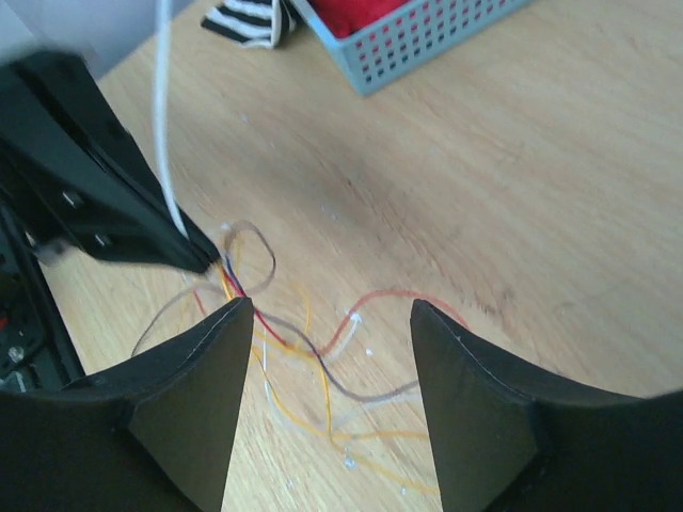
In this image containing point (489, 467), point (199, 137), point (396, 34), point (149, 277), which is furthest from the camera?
point (199, 137)

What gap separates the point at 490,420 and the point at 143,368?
67mm

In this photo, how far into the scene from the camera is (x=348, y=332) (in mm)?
371

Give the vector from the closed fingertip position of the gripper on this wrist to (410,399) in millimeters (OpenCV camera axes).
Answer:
(59, 95, 185)

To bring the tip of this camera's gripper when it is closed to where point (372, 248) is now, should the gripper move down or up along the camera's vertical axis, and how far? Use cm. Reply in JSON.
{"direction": "up", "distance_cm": 2.8}

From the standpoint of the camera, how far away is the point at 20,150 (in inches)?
7.25

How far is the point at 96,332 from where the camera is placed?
453mm

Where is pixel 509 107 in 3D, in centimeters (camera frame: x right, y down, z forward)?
(16.6, -15.2, 41.7)

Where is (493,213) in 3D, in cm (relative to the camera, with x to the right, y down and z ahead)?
(13.5, -4.0, 37.7)

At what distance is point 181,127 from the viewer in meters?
0.550

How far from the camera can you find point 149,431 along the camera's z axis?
0.225 feet

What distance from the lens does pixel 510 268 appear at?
0.353 m

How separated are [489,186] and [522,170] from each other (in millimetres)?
33

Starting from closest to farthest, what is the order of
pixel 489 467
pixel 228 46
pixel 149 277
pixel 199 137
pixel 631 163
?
pixel 489 467, pixel 631 163, pixel 149 277, pixel 199 137, pixel 228 46

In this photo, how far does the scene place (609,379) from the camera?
0.983ft

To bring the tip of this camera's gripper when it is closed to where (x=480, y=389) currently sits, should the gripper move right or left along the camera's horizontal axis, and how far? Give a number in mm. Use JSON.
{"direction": "right", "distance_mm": 32}

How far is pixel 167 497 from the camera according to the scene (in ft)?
0.261

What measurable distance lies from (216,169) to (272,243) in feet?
0.456

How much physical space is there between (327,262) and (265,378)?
0.120m

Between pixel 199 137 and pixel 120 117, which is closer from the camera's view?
pixel 199 137

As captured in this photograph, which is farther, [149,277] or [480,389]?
[149,277]

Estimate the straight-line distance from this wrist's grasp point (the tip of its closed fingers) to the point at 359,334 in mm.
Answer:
225

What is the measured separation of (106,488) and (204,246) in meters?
0.161

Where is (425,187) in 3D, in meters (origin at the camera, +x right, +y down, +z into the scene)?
(0.079, -0.069, 0.408)

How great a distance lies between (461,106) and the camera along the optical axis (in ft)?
1.428

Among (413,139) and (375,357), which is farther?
(413,139)

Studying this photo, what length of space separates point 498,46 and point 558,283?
0.908 feet
